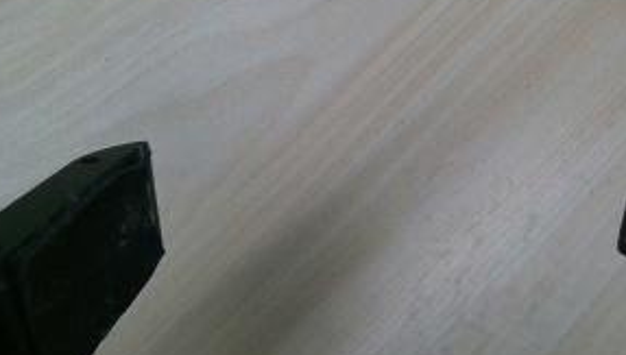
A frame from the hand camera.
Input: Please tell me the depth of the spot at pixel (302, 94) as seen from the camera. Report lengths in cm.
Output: 17 centimeters
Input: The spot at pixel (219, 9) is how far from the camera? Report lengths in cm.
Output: 17 centimeters
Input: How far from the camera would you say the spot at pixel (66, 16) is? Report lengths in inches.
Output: 6 inches
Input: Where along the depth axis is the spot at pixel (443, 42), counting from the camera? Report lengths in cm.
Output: 18 centimeters
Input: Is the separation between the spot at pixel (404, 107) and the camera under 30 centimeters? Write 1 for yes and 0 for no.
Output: 1
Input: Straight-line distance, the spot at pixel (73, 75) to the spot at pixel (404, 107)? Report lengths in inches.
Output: 4 inches
